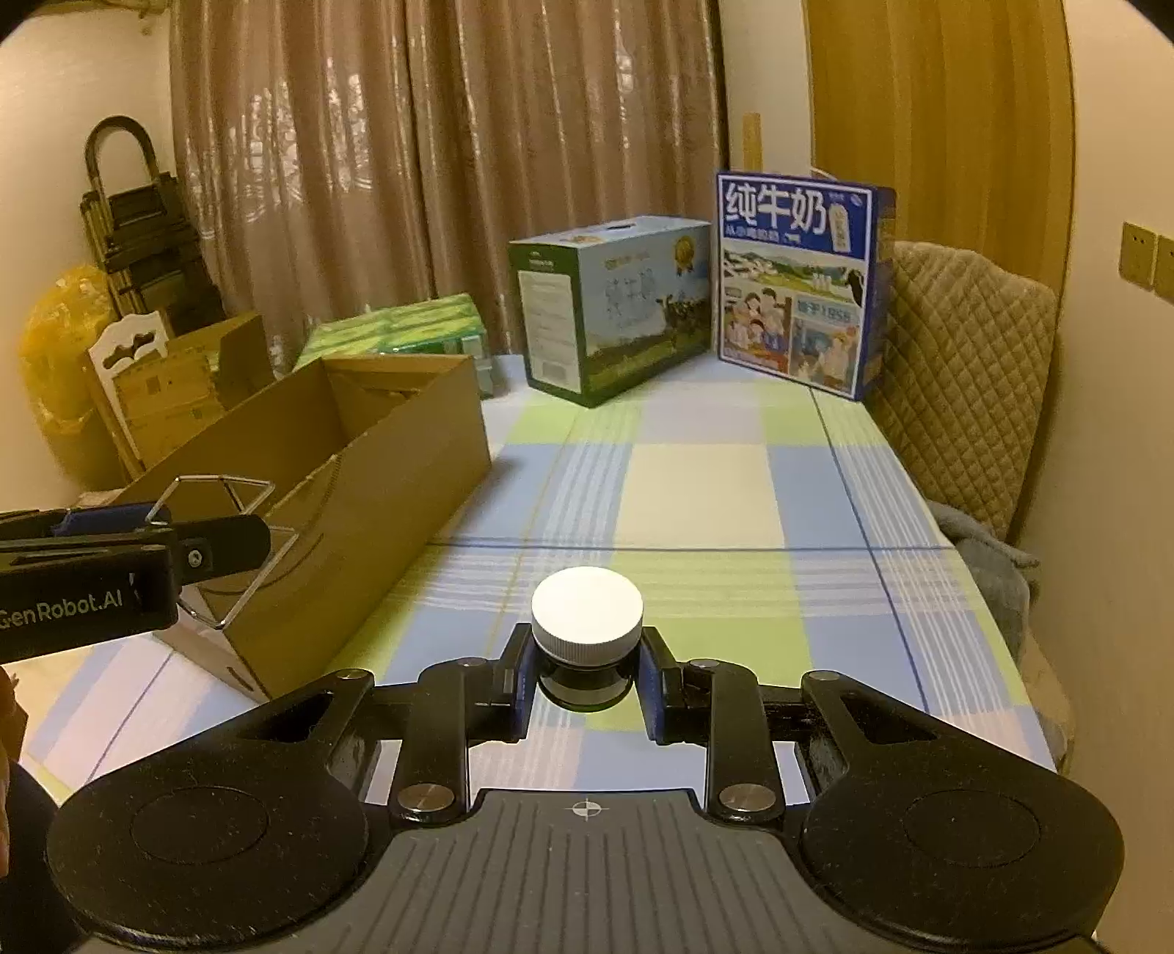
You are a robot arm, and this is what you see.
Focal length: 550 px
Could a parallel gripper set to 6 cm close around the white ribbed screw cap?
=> Yes.
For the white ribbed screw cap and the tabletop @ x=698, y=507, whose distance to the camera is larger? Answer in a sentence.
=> My answer is the tabletop.
